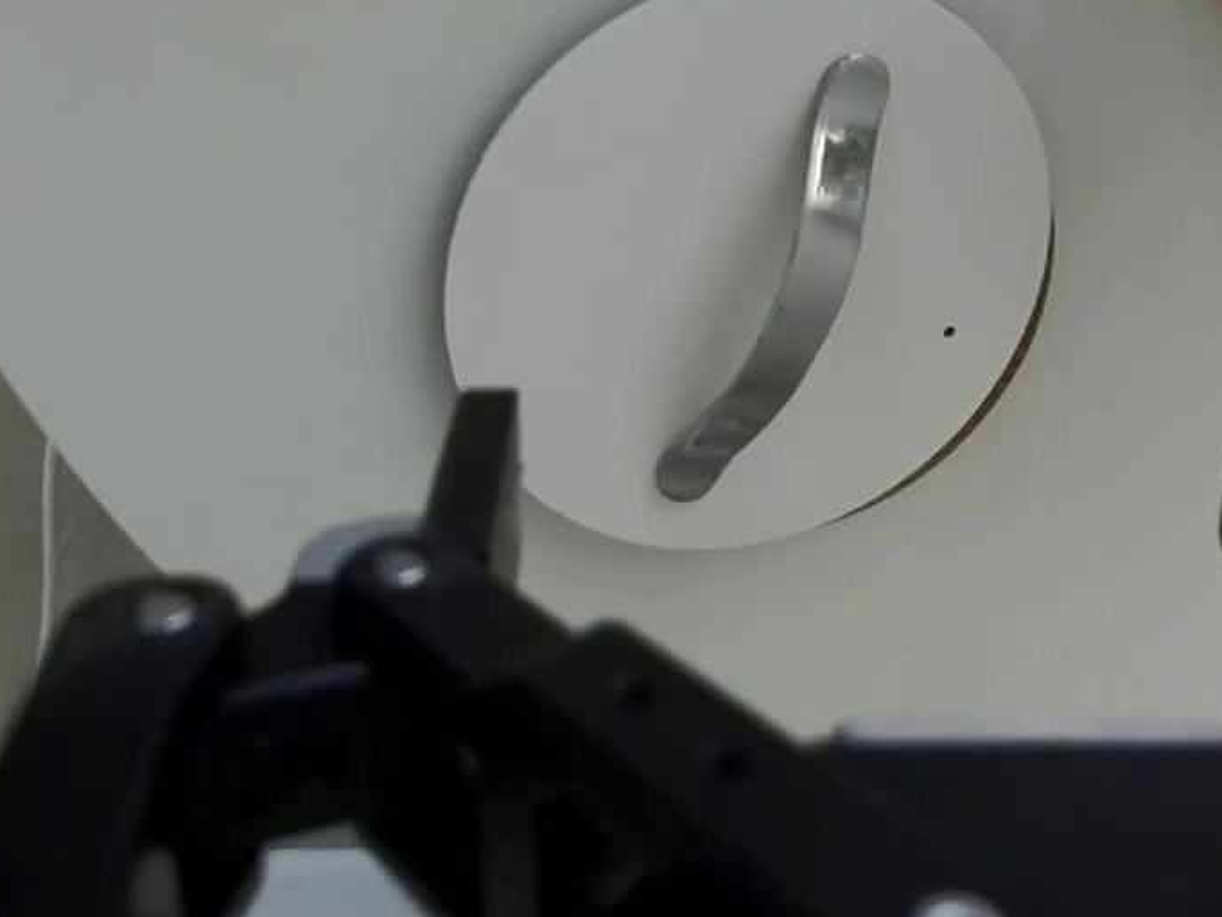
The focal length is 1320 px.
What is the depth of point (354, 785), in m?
0.115
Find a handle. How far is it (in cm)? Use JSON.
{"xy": [856, 83], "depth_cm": 39.7}
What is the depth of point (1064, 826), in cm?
8.7
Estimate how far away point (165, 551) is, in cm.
41.9
